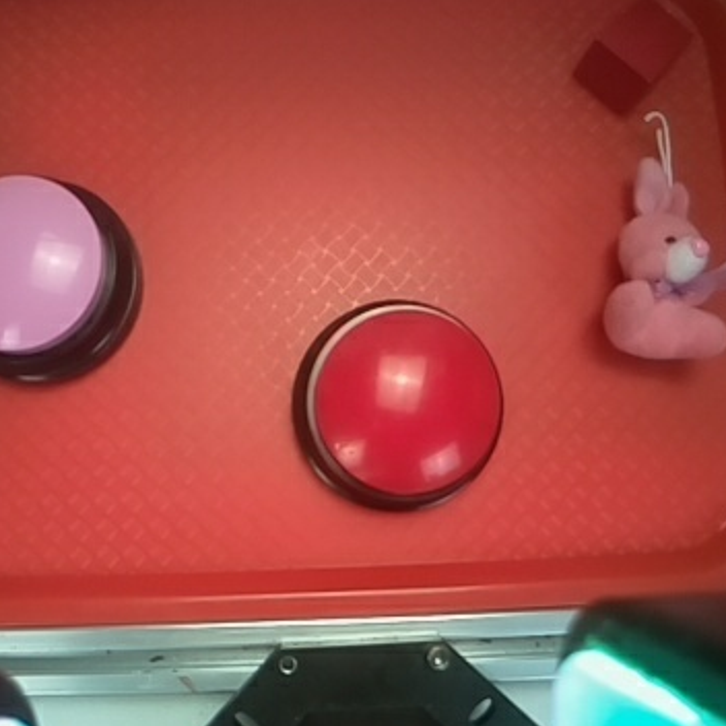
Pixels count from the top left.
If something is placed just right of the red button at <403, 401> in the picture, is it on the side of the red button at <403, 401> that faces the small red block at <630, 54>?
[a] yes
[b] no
[a]
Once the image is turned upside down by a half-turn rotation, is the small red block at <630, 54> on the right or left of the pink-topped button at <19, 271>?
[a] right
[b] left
[b]
